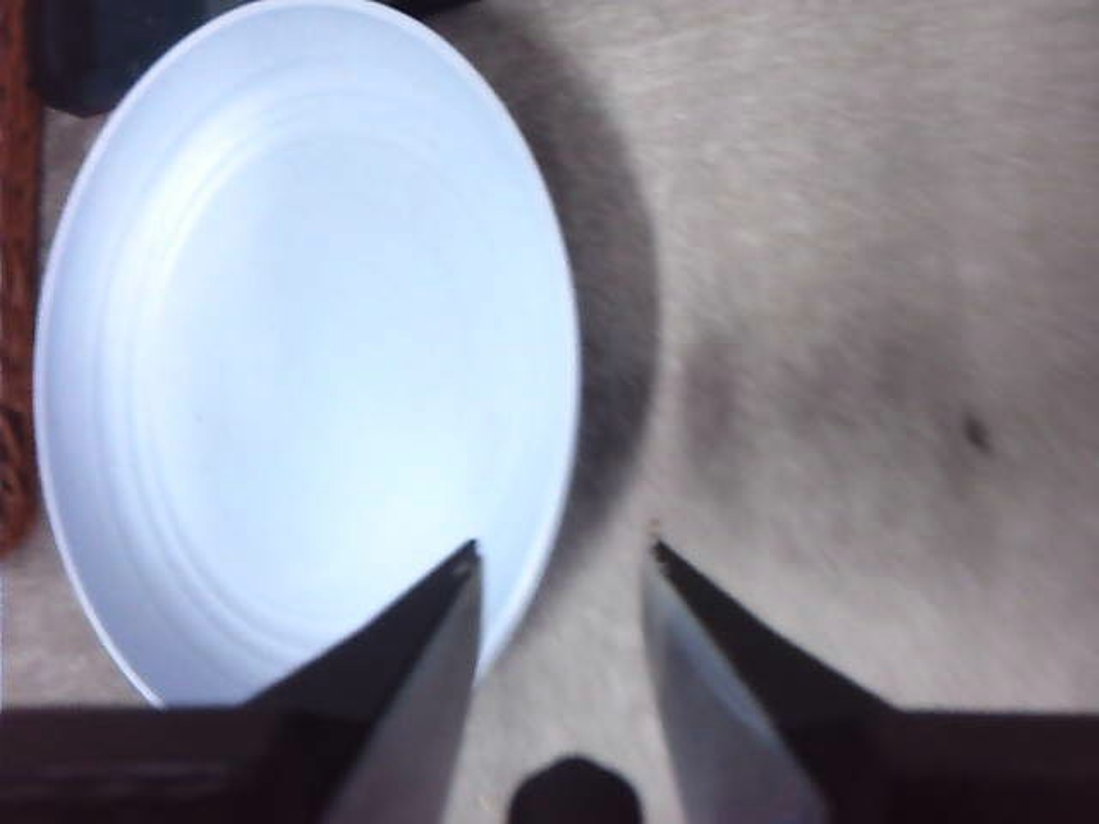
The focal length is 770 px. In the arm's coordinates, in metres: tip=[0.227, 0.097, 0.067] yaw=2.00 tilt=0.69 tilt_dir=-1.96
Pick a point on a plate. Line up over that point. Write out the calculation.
Plate: at (306, 359)
Where the gripper would land: (692, 569)
Error right in the image ≈ -0.113 m
Error up in the image ≈ 0.055 m
Image right, in the arm's axes = (cos(yaw), sin(yaw)) = (cos(2.00), sin(2.00)) = (-0.416, 0.909)
Image up, in the arm's axes = (-sin(yaw), cos(yaw)) = (-0.909, -0.416)
Move = error right * image right + error up * image up = -0.113 * (-0.416, 0.909) + 0.055 * (-0.909, -0.416) = (-0.003, -0.126) m
Target = tip + move = (0.227, 0.097) + (-0.003, -0.126) = (0.224, -0.029) m
Distance to move = sqrt((-0.003)^2 + (-0.126)^2) = 0.126 m
Lined up before moving (within 0.02 m)? 0.126 >= 0.02, so no
